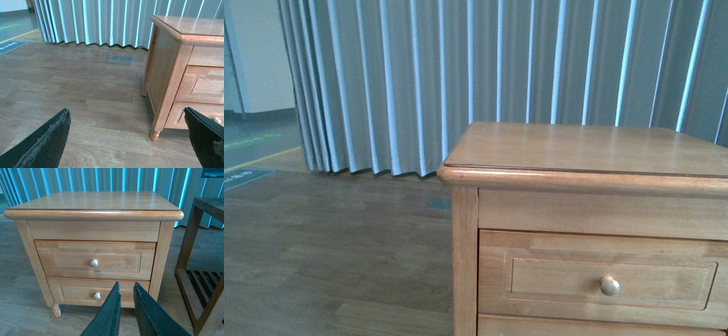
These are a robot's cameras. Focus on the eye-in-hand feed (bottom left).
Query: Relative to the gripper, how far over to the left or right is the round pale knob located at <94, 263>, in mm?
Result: left: 64 mm
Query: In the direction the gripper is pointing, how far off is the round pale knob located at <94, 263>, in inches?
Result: approximately 11.1 in
